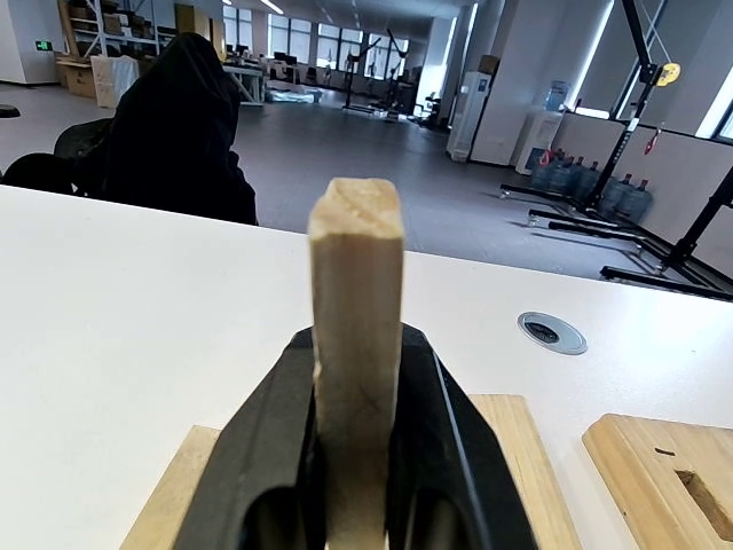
Along the optical axis, the surface at [568, 441] is offset behind the short wooden stick at [356, 288] by 162 millimetres.
Along the optical axis, the surface at [100, 264] is offset behind the surface at [505, 434] by 112 millimetres.
Along the optical axis, the surface at [501, 353] is offset behind the surface at [328, 511] by 215 millimetres.
